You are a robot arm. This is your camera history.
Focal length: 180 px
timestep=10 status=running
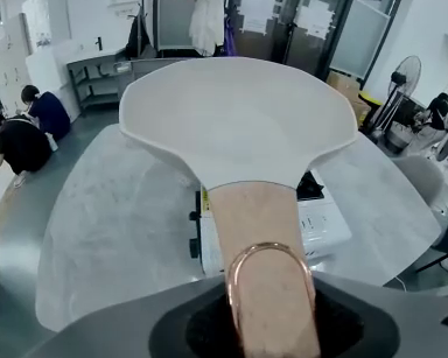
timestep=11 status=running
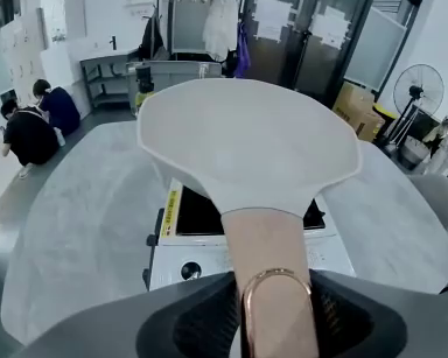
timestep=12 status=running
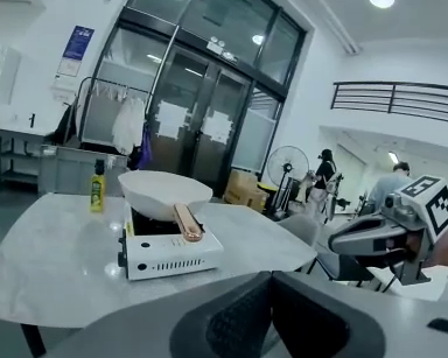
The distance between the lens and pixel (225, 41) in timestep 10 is 6 feet.
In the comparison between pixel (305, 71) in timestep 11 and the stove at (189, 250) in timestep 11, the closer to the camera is the stove at (189, 250) in timestep 11.
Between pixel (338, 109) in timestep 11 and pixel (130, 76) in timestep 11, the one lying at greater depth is pixel (338, 109) in timestep 11.
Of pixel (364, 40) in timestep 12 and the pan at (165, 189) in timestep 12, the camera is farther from pixel (364, 40) in timestep 12.
